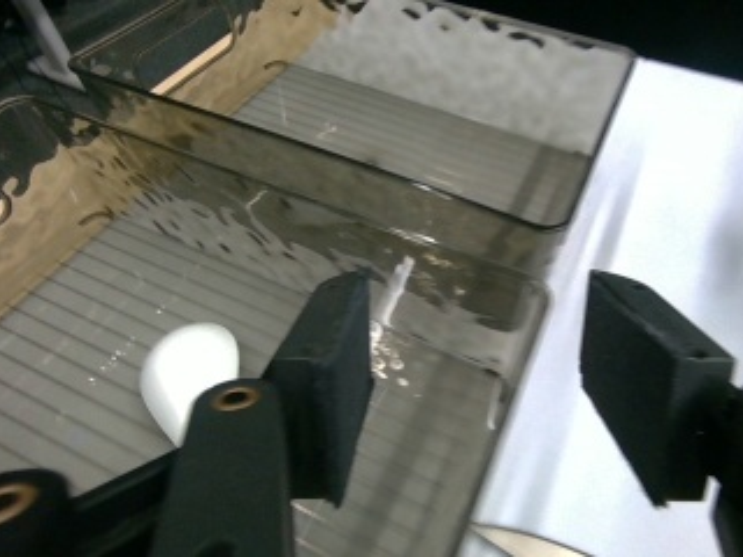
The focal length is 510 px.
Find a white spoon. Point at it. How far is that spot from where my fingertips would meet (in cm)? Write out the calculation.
Where the fingertips would meet: pixel (477, 312), depth ≈ 11.4 cm
White spoon: pixel (186, 367), depth ≈ 21.8 cm
Forward = object depth - fingertip depth = 21.8 - 11.4 = 10.4 cm
Right of the fingertips ≈ -11.7 cm
Down from the fingertips ≈ 3.1 cm
Total distance = √(forward² + right² + down²) = √(10.4² + (-11.7)² + 3.1²) = 16.0 cm
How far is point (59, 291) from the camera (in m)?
0.257
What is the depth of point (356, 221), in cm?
19.8
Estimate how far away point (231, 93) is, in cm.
35.0
